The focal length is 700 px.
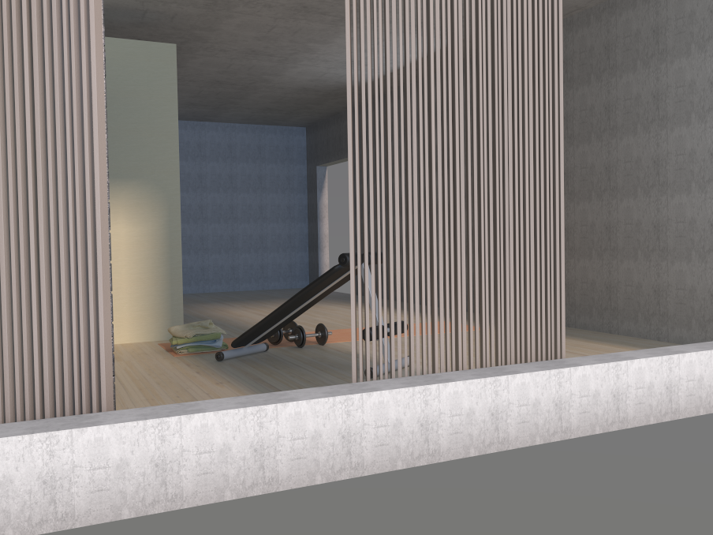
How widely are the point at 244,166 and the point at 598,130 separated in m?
6.93

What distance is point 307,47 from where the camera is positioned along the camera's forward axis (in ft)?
23.1

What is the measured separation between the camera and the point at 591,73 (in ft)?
19.5

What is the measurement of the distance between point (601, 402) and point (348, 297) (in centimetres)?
690

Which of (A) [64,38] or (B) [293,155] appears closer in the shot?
(A) [64,38]

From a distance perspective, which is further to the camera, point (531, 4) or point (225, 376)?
point (225, 376)

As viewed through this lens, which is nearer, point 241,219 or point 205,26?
point 205,26

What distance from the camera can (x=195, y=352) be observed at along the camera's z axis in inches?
206

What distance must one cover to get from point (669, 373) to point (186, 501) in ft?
7.42

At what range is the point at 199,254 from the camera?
37.2 ft

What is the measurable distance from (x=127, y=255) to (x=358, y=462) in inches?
151

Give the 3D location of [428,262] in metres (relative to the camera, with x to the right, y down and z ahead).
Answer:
(0.30, -0.02, 2.95)

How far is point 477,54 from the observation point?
306 centimetres

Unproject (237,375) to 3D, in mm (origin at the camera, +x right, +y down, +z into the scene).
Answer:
(-743, 670, 4364)

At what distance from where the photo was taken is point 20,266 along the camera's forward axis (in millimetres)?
2296

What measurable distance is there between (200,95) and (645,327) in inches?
250

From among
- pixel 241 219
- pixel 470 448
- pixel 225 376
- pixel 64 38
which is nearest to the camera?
pixel 64 38

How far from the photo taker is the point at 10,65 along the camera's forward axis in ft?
7.46

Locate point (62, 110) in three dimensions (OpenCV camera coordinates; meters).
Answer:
(-0.99, -0.53, 2.35)

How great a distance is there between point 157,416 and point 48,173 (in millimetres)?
879

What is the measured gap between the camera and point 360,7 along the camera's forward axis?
9.13ft

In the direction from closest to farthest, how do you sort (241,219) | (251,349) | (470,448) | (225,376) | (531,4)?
(470,448) → (531,4) → (225,376) → (251,349) → (241,219)

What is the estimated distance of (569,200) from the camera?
625 cm
